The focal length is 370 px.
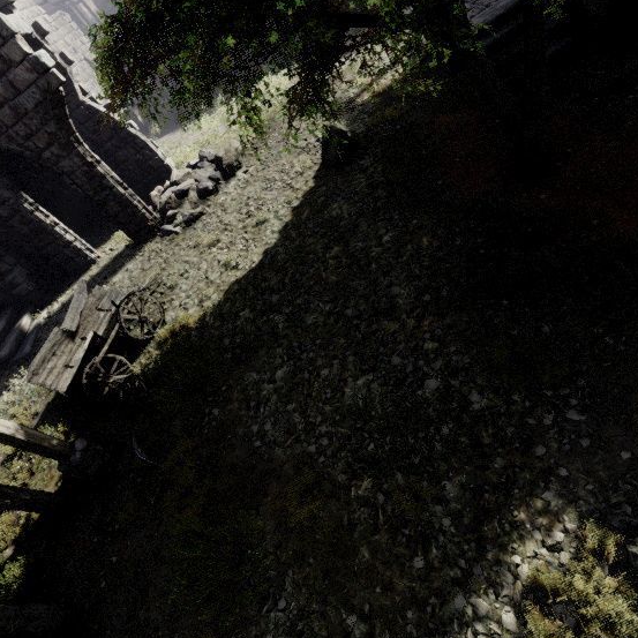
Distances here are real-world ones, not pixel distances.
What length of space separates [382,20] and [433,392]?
5.00 meters

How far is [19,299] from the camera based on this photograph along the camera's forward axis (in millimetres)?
13730

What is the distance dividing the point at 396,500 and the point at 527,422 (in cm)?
215

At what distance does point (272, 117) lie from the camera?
15.9 metres

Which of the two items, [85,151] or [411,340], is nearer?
[411,340]

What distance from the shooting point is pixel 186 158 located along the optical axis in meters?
17.2

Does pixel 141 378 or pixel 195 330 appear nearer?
pixel 141 378

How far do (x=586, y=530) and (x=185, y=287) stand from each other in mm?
10358

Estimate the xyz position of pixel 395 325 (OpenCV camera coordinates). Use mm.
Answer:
(1464, 141, 7039)

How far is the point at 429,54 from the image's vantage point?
13229mm

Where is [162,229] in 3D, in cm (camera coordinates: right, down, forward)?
(-543, -310, 1315)

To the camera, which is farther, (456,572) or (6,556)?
(6,556)

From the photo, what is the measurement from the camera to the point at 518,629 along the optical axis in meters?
3.86

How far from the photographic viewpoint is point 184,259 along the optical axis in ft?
39.1

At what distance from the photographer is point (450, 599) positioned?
4.21m

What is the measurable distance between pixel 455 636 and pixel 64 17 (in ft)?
125

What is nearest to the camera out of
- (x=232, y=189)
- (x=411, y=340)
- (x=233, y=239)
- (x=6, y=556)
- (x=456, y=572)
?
(x=456, y=572)

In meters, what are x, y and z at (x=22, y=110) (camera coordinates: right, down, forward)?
(-8.14, -5.72, 10.71)

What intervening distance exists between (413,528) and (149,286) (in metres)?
10.3

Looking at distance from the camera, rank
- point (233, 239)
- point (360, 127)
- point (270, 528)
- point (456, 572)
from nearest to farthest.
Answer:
point (456, 572) < point (270, 528) < point (233, 239) < point (360, 127)

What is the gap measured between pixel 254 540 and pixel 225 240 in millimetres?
8443

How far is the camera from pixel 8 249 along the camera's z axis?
44.1ft

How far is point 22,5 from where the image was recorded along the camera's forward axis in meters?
21.3
